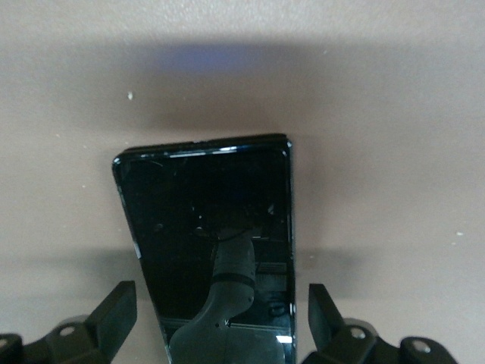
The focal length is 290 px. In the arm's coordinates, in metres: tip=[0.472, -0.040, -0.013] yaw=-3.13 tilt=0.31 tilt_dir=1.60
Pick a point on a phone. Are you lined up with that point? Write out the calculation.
Phone: pixel (208, 204)
Spot straight below the gripper: (225, 289)
Offset right in the picture ~ -0.003 m
Offset up in the picture ~ 0.065 m
Picture right, in the arm's axes = (cos(yaw), sin(yaw)) = (cos(-3.13), sin(-3.13)) = (-1.000, -0.012)
Picture up, in the arm's axes = (-sin(yaw), cos(yaw)) = (0.012, -1.000)
Move = offset right * picture right + offset up * picture up = -0.003 * (-1.000, -0.012) + 0.065 * (0.012, -1.000) = (0.004, -0.065) m
New position = tip + move = (0.472, -0.040) + (0.004, -0.065) = (0.476, -0.105) m
Distance to move = sqrt(0.004**2 + (-0.065)**2) = 0.065 m
Lined up (within 0.02 m)? 0.065 >= 0.02, so no
